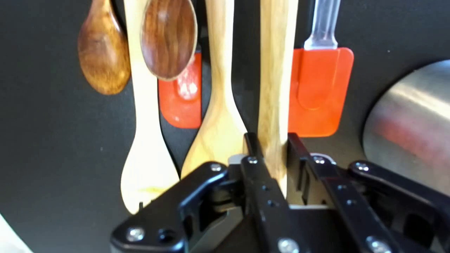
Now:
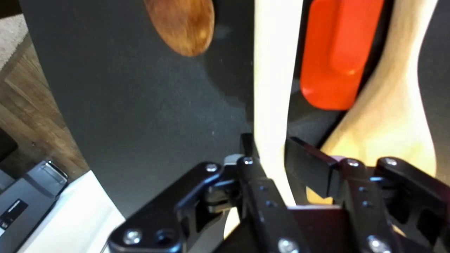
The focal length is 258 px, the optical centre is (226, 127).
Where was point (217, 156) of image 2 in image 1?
[107, 168]
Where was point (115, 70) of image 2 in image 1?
[10, 97]
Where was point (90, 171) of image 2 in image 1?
out of view
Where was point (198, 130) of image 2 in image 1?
[88, 146]
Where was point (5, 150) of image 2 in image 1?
out of view
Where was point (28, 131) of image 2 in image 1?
out of view
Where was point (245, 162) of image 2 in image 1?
on the gripper
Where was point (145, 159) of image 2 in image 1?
[41, 175]
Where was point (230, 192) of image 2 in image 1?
on the gripper
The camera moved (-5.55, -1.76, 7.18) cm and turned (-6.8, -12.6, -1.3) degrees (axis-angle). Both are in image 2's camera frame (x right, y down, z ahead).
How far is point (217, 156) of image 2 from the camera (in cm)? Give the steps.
Match in image 1: (107, 168)
Lens distortion: small
Without the rotation = (107, 168) rotated by (6.8, 12.6, 1.3) degrees = (171, 133)
Shift in x = 171 - 217 = -46 px
Pixels from centre = 171 - 226 = -55 px
Depth = (focal length * move right - pixels from centre * move ahead) / shift = (258 * (-5.55) - (-55) * 7.18) / (-46) = (-1431.9 - (-394.9)) / (-46) = -1037 / (-46) = 22.5 cm
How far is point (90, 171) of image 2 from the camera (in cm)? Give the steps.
Match in image 1: out of view, so can't triangulate
Depth ≈ 152.1 cm
